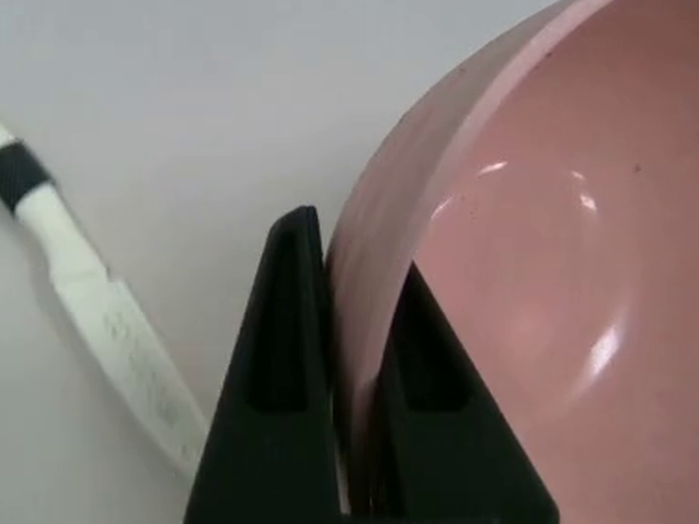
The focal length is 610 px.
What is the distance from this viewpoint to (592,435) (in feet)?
0.563

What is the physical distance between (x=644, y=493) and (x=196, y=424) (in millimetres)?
167

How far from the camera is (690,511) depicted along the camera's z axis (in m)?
0.160

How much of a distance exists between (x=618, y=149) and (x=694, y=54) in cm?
2.9

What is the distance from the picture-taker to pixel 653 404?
172 millimetres

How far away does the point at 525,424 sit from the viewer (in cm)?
17.0

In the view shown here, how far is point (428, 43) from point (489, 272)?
295 mm

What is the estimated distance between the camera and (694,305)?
0.172 meters

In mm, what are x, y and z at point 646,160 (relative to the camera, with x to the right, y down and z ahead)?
(74, -26, 162)

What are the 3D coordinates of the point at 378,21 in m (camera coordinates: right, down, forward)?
(0.018, -0.160, 0.411)

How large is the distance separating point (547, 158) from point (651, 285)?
47 millimetres

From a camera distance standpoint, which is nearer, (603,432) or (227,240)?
(603,432)

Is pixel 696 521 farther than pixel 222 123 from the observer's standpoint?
No

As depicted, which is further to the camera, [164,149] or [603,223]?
[164,149]

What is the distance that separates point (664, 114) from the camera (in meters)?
0.152

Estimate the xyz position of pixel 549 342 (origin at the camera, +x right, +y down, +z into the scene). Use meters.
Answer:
(0.054, 0.022, 0.172)

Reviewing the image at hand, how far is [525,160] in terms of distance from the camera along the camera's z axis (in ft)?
0.528

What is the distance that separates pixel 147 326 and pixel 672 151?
0.204 metres

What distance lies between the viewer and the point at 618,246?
172 millimetres

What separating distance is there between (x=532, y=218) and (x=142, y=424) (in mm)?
180

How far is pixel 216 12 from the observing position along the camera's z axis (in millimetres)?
362
